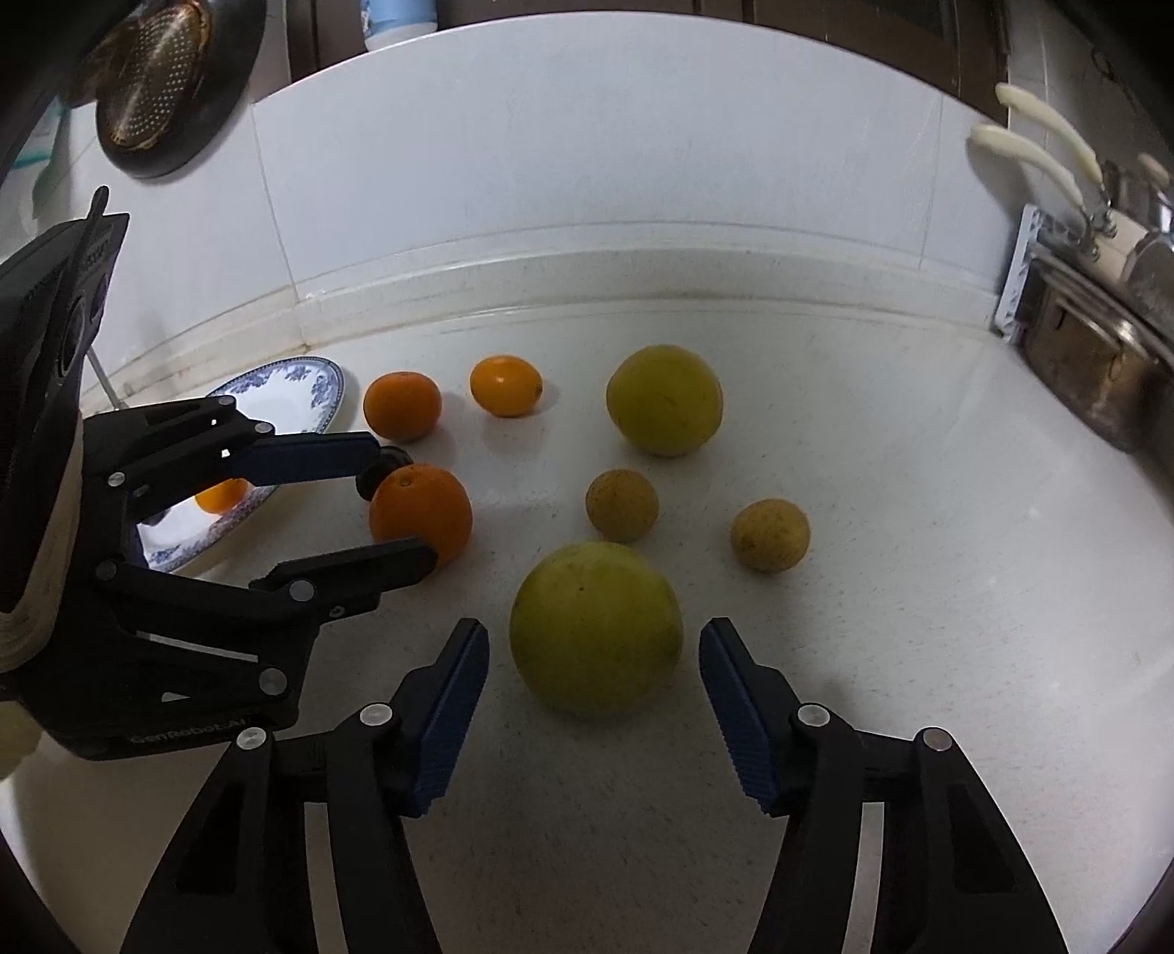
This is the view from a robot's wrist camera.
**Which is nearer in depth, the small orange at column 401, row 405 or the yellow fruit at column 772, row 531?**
the yellow fruit

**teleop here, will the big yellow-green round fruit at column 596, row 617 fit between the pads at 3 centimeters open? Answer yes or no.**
no

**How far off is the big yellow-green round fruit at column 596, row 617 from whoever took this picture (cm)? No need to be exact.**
10 centimeters

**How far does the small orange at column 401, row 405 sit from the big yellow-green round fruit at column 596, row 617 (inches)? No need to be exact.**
6 inches

